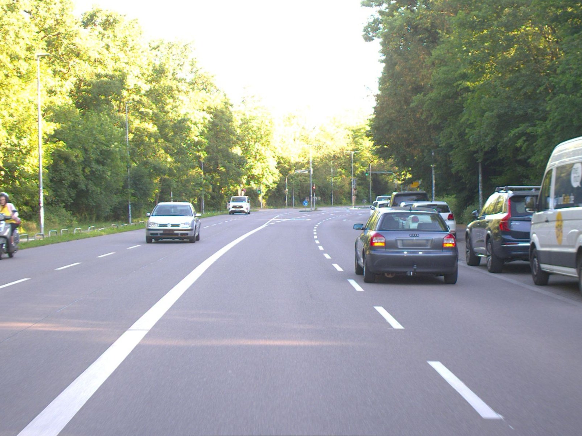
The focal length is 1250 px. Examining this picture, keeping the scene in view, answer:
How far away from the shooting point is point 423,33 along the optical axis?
226 feet

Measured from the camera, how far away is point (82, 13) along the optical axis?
262 feet

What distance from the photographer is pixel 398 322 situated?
1542cm

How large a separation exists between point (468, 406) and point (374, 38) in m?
68.0

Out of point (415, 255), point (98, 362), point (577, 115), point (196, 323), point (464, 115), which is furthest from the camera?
point (464, 115)

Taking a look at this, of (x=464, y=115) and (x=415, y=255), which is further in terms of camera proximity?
(x=464, y=115)

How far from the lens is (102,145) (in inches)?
2902

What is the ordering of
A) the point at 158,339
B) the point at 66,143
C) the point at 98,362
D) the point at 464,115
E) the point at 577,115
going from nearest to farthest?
the point at 98,362
the point at 158,339
the point at 577,115
the point at 464,115
the point at 66,143

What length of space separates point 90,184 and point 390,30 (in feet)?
67.7

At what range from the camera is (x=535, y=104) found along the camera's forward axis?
42.6m

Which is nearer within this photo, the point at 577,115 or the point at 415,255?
the point at 415,255

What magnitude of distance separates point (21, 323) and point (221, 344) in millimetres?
3144

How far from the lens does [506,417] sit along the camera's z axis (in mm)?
8783

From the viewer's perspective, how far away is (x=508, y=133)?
1723 inches

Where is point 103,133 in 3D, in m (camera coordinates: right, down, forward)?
(-11.00, -4.92, 72.80)

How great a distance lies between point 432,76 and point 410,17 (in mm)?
5619

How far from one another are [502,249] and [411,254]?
5.56 meters

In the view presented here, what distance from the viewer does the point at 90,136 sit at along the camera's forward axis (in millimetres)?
73120

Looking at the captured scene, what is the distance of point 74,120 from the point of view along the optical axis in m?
73.2

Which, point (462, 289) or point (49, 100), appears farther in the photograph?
point (49, 100)

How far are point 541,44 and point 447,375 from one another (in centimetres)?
3529

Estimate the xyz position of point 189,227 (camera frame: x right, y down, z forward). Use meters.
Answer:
(-3.52, 0.32, 43.36)

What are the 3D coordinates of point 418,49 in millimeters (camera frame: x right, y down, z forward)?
(7248, -9542, 71120)
